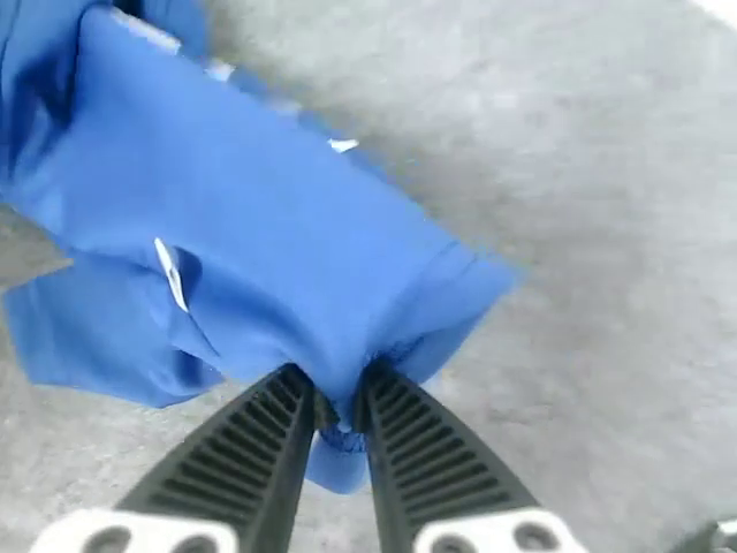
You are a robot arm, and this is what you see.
What depth does the camera see pixel 633,137 at? Use cm. Leave out the unit.
Answer: 28.9
Is pixel 513,84 less than 40 cm from the camera?
Answer: Yes
Please verify whether the lens is less than 11 cm from pixel 539,489.
Answer: No
So is pixel 712,343 further from the camera than 16 cm, would you say?
Answer: Yes
Has pixel 23,492 got more than 46 cm of space between it and the camera?
Answer: No
How far is it from pixel 514,491 over to pixel 712,343? Use cm. Leave out the unit.
Answer: 27.4
What depth does the camera see pixel 514,491 at? Use cm. Leave out the unit.
Answer: 8.6
